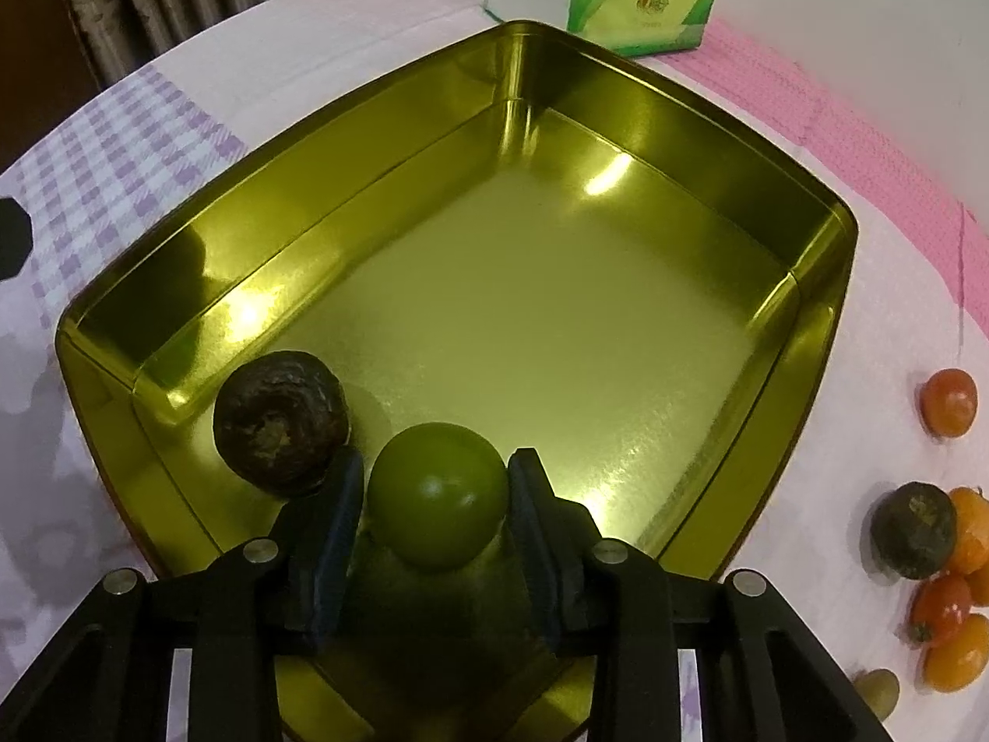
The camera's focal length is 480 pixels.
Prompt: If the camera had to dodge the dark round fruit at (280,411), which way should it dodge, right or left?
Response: right

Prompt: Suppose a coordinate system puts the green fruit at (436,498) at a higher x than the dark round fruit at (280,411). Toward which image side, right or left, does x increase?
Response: right

